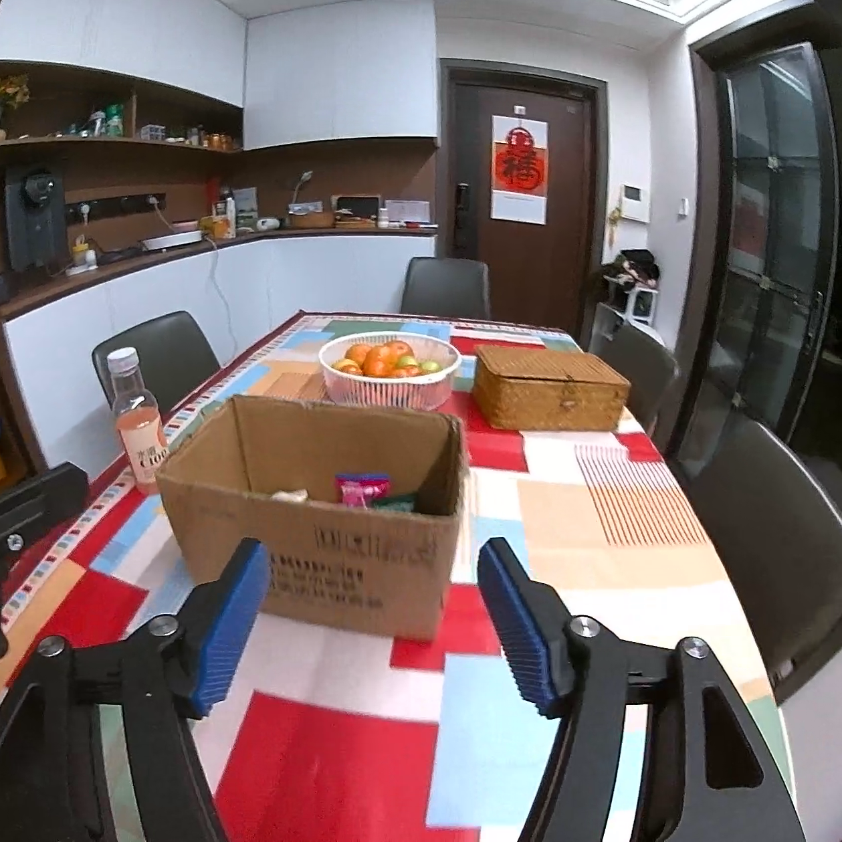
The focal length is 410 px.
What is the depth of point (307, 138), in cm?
169.2
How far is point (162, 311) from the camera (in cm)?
129.8
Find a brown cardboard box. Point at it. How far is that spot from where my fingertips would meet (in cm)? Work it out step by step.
Where the fingertips would meet: at (376, 547), depth ≈ 12.9 cm
Brown cardboard box: at (358, 568), depth ≈ 28.7 cm
Forward = object depth − fingertip depth = 28.7 − 12.9 = 15.8 cm
Right of the fingertips ≈ -1.2 cm
Down from the fingertips ≈ 6.0 cm
Distance = √(forward² + right² + down²) = √(15.8² + (-1.2)² + 6.0²) = 16.9 cm
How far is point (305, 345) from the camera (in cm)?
103.0
